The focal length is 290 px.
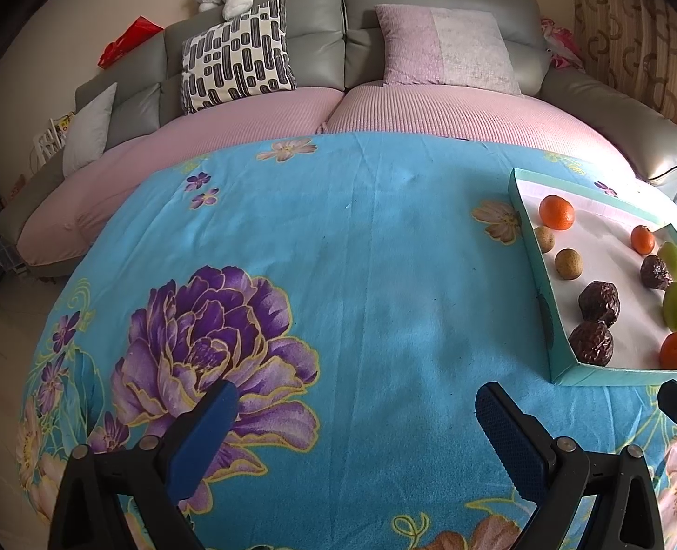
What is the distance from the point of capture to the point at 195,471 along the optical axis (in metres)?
0.062

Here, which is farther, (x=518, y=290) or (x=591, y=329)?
(x=518, y=290)

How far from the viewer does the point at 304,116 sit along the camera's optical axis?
55.8 centimetres

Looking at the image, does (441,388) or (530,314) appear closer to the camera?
(441,388)

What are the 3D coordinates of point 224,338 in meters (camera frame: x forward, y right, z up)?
(0.187, -0.082, -0.043)

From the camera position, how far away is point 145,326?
0.655ft

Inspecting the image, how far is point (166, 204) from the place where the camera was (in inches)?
13.03

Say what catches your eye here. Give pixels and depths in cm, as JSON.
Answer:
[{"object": "pink cover", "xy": [239, 114], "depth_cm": 59.8}, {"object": "blue floral cloth", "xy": [350, 249], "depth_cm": 23.4}, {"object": "shallow teal-rimmed tray", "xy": [532, 249], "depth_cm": 19.6}]

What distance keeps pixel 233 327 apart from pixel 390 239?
0.144 m

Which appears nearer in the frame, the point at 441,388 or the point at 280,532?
the point at 280,532

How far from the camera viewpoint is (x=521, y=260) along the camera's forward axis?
208 mm

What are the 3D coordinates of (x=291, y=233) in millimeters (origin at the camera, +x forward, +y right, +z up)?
(256, -43, 38)

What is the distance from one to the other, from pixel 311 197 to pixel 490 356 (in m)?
0.227

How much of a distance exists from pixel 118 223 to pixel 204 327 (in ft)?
0.951

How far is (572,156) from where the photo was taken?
14.90 inches

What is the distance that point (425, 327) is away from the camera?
0.581 feet

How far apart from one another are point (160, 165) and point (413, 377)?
0.655 m

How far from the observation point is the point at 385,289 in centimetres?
20.2
